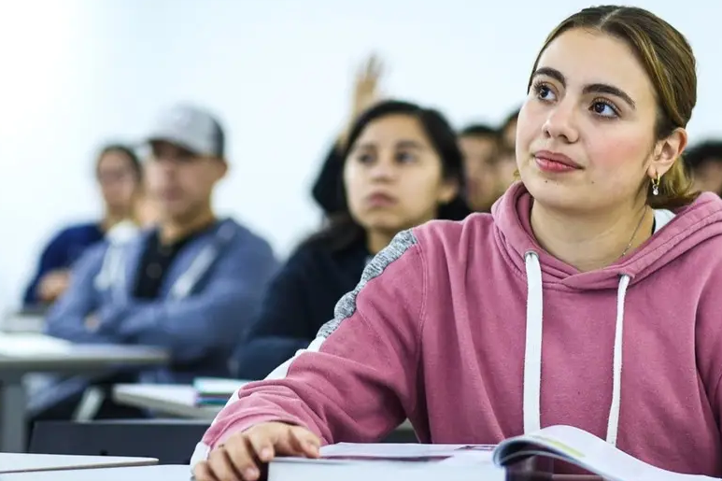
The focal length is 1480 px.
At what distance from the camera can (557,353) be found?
6.16ft

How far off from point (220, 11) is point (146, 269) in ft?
14.1

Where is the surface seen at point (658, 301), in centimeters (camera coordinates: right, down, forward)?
(38, 8, 186)

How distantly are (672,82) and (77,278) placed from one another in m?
3.35

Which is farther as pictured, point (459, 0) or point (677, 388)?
point (459, 0)

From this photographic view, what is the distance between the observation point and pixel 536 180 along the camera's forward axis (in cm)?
191

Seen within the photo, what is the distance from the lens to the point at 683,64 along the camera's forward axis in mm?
1988

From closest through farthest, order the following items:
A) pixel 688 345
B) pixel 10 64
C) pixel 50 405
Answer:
pixel 688 345 < pixel 50 405 < pixel 10 64

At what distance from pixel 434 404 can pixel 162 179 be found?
293 cm

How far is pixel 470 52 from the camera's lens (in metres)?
8.31

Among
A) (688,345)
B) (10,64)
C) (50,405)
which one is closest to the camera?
(688,345)

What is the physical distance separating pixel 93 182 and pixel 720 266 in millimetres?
6825

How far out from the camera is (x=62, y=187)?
826cm

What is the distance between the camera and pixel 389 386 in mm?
1886

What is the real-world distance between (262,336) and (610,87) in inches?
63.8

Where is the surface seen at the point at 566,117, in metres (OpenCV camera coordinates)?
(0.27, -0.16, 1.90)

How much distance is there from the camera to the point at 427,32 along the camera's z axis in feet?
27.6

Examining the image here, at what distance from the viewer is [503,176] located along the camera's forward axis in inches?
191

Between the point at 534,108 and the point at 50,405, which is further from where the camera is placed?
the point at 50,405

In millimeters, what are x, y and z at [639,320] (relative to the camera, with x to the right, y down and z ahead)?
(350, 101, 1856)

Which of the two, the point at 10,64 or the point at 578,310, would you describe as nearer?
the point at 578,310

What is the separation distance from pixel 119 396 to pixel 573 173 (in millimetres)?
1562

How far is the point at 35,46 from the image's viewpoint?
8.00 meters
